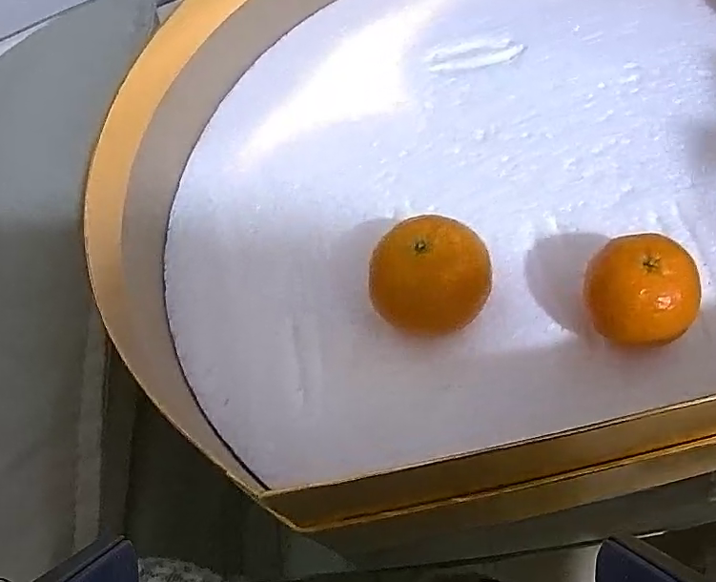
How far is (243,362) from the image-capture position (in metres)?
0.304

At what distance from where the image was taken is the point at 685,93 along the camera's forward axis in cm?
31.6

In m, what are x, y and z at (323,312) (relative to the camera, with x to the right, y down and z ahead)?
(-0.015, 0.009, 0.305)

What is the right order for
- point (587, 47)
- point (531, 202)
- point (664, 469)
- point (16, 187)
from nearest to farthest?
point (664, 469) < point (531, 202) < point (587, 47) < point (16, 187)

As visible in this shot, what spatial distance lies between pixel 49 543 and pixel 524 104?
1.028ft

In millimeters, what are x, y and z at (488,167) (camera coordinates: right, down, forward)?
(60, -58, 321)

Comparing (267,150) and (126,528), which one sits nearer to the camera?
(126,528)

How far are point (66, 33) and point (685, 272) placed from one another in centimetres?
43.2

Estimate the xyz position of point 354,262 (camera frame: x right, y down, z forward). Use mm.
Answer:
(-2, -12, 314)

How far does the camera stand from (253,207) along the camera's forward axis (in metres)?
0.344

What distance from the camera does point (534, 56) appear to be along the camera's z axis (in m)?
0.349

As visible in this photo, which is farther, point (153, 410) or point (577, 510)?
point (153, 410)

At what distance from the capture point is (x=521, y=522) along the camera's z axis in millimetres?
252

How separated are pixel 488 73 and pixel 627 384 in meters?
0.178

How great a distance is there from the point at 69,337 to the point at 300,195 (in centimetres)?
13.9

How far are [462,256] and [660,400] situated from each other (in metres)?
0.093

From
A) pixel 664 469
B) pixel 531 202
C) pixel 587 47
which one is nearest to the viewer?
pixel 664 469

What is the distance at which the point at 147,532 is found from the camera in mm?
329

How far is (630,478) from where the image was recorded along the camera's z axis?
23.2 centimetres

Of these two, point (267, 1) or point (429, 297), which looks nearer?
point (429, 297)

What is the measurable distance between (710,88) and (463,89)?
0.414 feet

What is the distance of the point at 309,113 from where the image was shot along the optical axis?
36.5cm

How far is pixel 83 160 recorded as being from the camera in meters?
0.387
